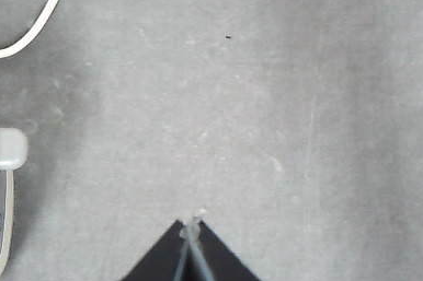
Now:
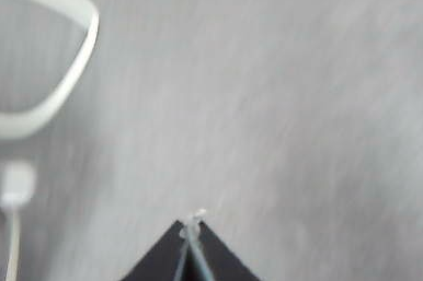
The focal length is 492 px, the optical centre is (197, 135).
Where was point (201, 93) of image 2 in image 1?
[188, 19]
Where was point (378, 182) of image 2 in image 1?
[356, 117]
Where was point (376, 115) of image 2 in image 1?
[363, 47]
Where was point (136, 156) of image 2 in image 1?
[123, 88]
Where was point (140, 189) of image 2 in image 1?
[127, 122]
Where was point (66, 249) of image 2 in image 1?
[58, 180]
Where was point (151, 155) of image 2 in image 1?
[138, 87]
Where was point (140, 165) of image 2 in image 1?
[127, 97]
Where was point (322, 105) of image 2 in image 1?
[311, 35]
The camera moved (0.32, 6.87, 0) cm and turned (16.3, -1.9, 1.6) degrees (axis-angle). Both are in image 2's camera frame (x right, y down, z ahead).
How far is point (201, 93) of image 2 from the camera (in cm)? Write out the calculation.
Same point in image 1: (188, 19)
Lens distortion: small
With the camera's turn undone = (188, 19) rotated by (-16.3, 1.9, -1.6) degrees = (203, 161)
Disparity in y = 161 − 93 = 68 px
Pixels from centre = 161 − 135 = 26 px
Depth = (focal length × move down − pixels from centre × move ahead) ÷ disparity = (492 × 6.87 − 26 × 0) ÷ 68 = (3380.04 − 0) ÷ 68 = 3380.04 ÷ 68 = 49.7 cm
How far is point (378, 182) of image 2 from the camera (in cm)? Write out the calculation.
Same point in image 1: (356, 117)
Lens distortion: small
With the camera's turn undone = (356, 117) rotated by (-16.3, 1.9, -1.6) degrees = (381, 255)
Disparity in y = 255 − 182 = 73 px
Pixels from centre = 255 − 135 = 120 px
Depth = (focal length × move down − pixels from centre × move ahead) ÷ disparity = (492 × 6.87 − 120 × 0) ÷ 73 = (3380.04 − 0) ÷ 73 = 3380.04 ÷ 73 = 46.3 cm
